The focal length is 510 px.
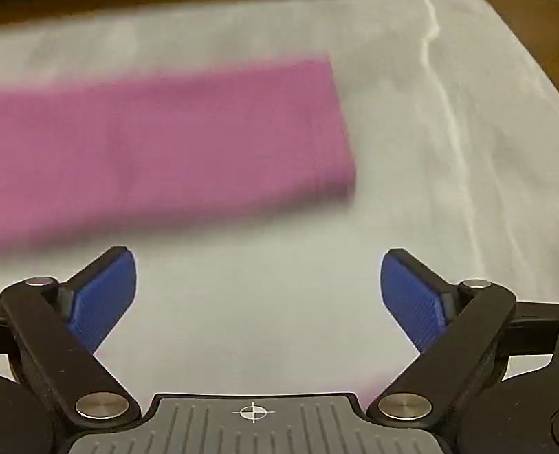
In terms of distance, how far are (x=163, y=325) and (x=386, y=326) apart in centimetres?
11.1

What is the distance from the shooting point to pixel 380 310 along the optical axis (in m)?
0.26

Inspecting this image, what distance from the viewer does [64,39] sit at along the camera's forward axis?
0.40 metres

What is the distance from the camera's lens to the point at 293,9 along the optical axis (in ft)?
1.38

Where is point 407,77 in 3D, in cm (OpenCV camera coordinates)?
(9.6, -10.9, 36.5)

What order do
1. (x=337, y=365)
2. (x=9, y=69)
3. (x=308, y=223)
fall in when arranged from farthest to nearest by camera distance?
(x=9, y=69)
(x=308, y=223)
(x=337, y=365)

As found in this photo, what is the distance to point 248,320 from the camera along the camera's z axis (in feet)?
0.84

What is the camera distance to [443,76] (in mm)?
366

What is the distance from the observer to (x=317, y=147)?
320 millimetres

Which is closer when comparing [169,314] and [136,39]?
[169,314]

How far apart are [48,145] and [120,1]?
110.2 centimetres

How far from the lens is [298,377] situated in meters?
0.24

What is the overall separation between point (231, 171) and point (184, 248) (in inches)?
2.28

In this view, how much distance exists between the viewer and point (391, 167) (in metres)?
0.31

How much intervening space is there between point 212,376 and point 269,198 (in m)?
0.11

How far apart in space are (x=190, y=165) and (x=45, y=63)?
0.599ft

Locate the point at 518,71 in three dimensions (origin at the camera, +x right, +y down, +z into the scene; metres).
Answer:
(0.194, -0.119, 0.371)

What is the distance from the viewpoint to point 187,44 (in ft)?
1.28

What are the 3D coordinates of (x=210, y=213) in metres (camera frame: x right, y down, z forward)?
(-0.039, -0.008, 0.291)

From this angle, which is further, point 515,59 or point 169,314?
point 515,59

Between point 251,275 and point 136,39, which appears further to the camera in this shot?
point 136,39

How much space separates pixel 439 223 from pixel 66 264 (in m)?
0.21

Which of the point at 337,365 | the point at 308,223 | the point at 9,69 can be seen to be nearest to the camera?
the point at 337,365
